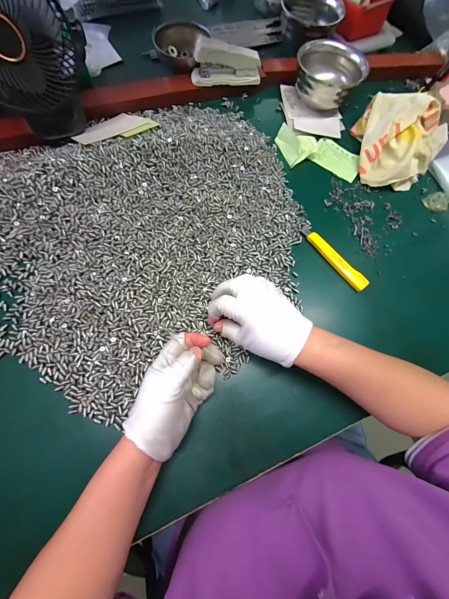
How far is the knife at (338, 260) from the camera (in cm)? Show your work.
Edge pixels: (302, 229), (365, 288)
Real span parallel to the image plane ≈ 13.3 cm
Span in the image = √((365 - 302)² + (288 - 229)²) = 86 px
Focal length ≈ 240 px
Depth = focal length · real span / span in the image = 240 · 13.3 / 86 = 37.1 cm
